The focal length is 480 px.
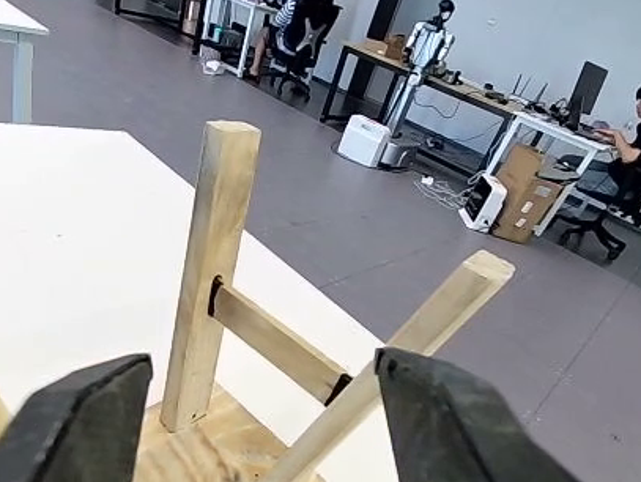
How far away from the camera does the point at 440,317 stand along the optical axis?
0.538 feet

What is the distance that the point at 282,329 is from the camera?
9.01 inches

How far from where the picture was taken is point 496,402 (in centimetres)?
7.1

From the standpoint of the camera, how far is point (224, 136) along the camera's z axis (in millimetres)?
203

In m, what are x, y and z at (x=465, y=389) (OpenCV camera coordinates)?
(0.022, 0.023, 0.073)

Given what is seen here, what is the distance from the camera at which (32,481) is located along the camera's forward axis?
2.08 inches

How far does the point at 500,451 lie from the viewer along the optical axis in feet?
0.20

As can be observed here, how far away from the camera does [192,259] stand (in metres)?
0.24

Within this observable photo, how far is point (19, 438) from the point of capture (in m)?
0.06

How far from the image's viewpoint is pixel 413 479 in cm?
7.8

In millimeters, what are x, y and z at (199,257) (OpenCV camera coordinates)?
(-60, 8, 234)

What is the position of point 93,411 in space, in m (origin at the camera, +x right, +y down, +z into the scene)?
(-0.036, 0.027, 0.069)
